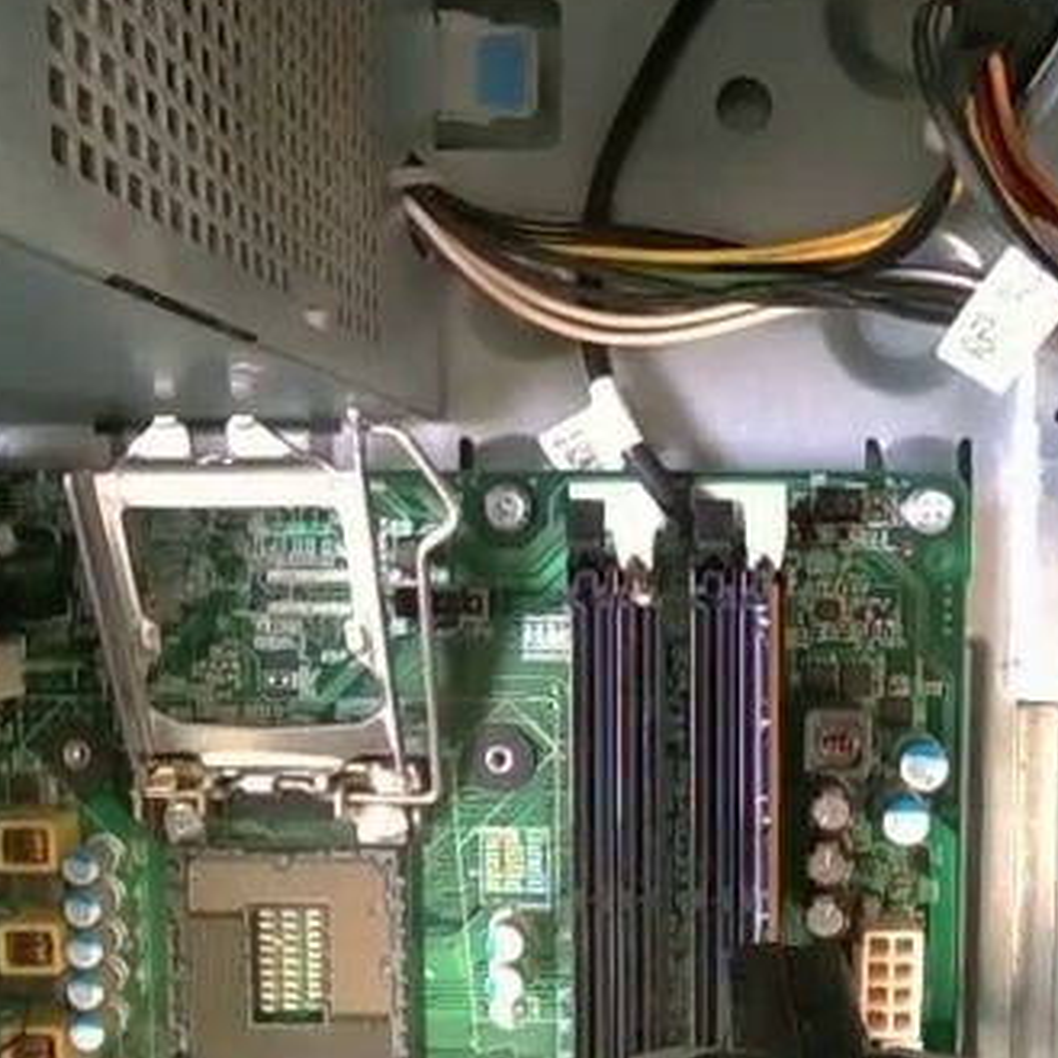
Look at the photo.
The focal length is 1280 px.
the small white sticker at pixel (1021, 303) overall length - 18 millimetres.
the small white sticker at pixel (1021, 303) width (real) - 12 millimetres.
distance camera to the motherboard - 223 millimetres.
